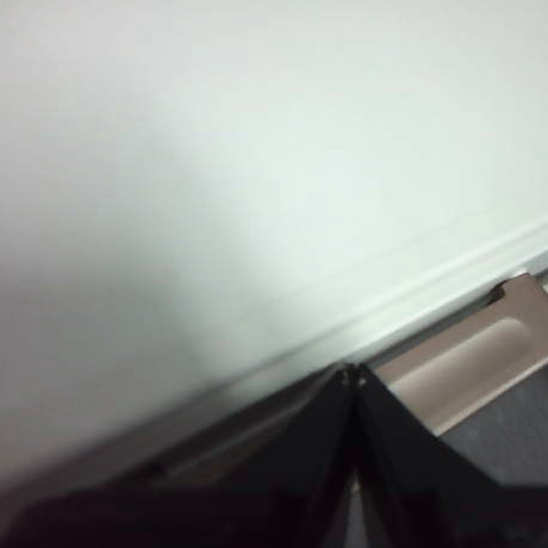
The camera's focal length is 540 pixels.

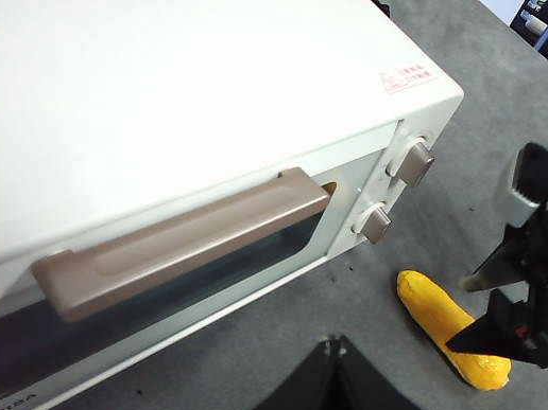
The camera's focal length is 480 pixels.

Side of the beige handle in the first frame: right.
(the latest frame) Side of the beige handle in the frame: left.
